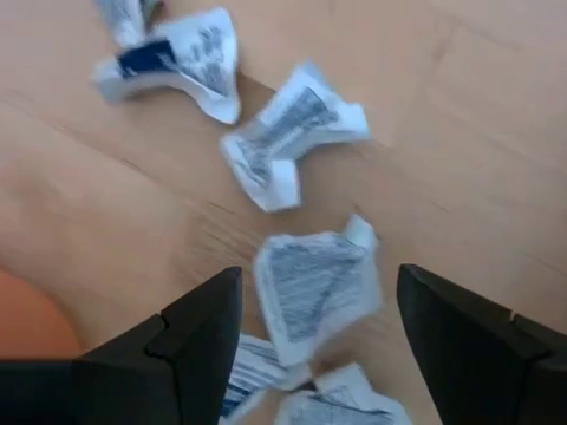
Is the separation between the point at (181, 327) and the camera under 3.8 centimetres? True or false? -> false
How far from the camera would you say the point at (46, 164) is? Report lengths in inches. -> about 5 inches
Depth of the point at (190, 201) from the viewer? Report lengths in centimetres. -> about 13 centimetres
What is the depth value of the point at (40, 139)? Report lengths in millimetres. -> about 135 millimetres
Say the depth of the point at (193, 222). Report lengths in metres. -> about 0.13 metres
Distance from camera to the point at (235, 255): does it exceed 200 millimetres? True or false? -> false
